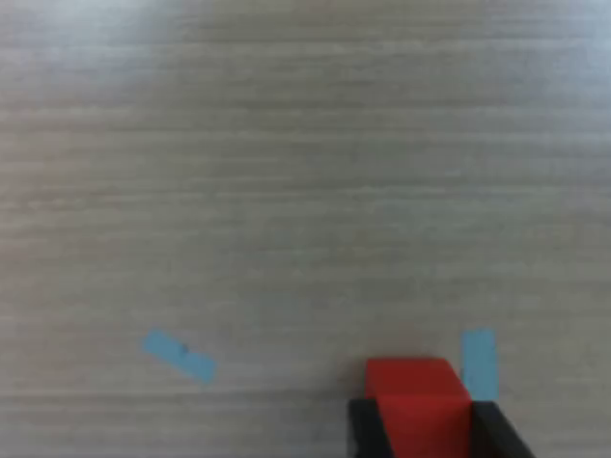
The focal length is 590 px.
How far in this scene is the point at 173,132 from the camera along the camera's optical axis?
16.9 centimetres

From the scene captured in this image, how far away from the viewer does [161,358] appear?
182 mm

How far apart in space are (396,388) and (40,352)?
107 millimetres

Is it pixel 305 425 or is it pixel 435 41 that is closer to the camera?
pixel 435 41

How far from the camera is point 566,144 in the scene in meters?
0.173

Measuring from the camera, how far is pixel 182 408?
0.185 meters

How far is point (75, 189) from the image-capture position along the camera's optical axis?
171 mm

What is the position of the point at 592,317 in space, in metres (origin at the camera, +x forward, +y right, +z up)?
(0.183, 0.088, -0.027)

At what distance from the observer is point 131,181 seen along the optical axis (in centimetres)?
17.2

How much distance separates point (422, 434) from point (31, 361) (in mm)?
117

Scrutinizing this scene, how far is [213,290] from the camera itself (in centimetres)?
17.8

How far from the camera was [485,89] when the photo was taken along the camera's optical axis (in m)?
0.170

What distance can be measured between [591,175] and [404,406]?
0.288 feet

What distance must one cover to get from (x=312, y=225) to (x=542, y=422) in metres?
0.098

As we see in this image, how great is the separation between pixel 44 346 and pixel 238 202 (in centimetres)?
7.4

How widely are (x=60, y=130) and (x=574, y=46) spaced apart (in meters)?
0.147

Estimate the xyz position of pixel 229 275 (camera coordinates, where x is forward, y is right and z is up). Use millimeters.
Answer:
(178, -23, -14)

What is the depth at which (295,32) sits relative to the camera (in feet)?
0.543

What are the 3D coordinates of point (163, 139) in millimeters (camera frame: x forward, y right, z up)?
(170, -41, 26)
